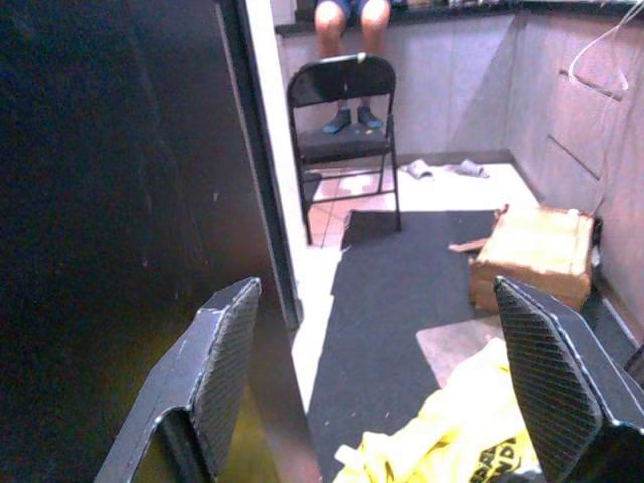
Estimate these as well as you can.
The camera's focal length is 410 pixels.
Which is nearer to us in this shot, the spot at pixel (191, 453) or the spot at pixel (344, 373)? the spot at pixel (191, 453)
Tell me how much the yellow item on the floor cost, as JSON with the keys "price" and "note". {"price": null, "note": "The photo can't show what it cost."}
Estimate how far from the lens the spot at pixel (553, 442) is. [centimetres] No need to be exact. 8 cm
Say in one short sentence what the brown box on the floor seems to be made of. It seems to be made of cardboard.
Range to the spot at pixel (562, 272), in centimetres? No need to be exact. 98 cm
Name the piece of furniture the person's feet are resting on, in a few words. a black folding chair
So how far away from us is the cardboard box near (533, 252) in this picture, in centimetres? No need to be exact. 105 cm
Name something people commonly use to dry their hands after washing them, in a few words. a hand towel
